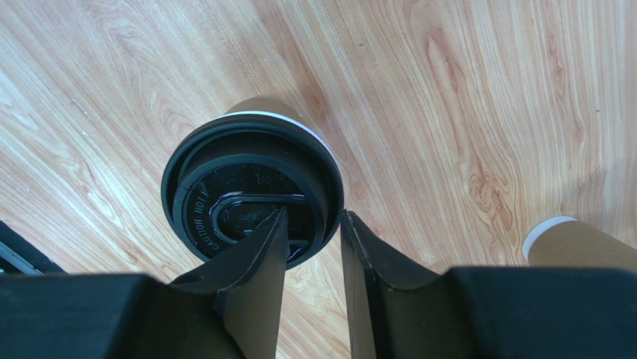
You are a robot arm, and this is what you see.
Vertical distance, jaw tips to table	11 cm.
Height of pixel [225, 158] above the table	11 cm.
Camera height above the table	24 cm.
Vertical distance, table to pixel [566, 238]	3 cm.
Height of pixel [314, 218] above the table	12 cm.
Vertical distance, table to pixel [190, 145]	10 cm.
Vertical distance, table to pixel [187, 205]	11 cm.
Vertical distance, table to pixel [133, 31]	0 cm.
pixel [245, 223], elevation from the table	11 cm.
